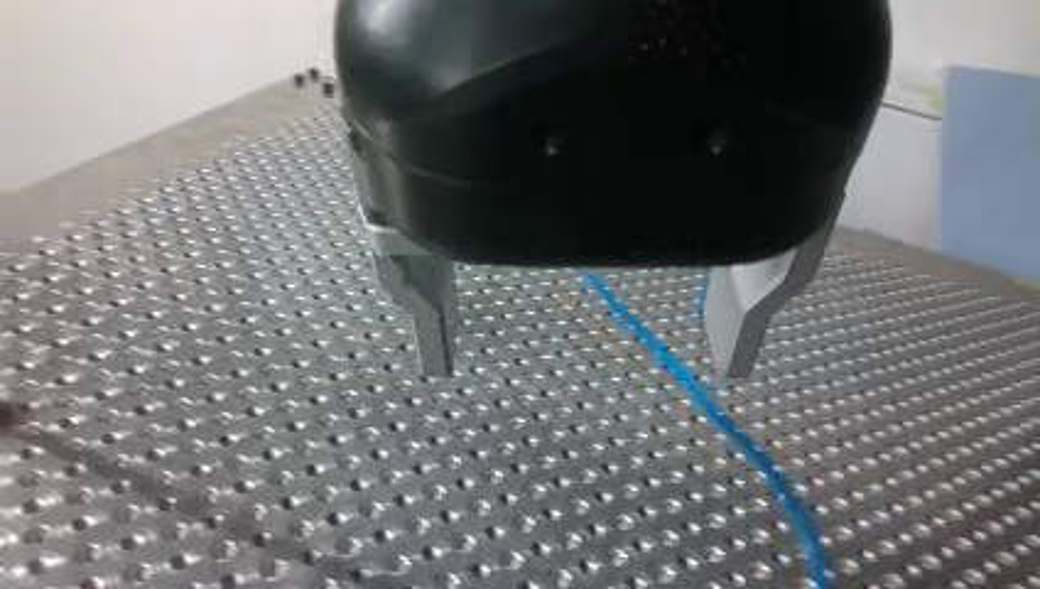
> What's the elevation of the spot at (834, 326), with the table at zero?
0.000 metres
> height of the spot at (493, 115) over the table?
0.215 metres
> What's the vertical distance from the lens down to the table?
0.240 metres
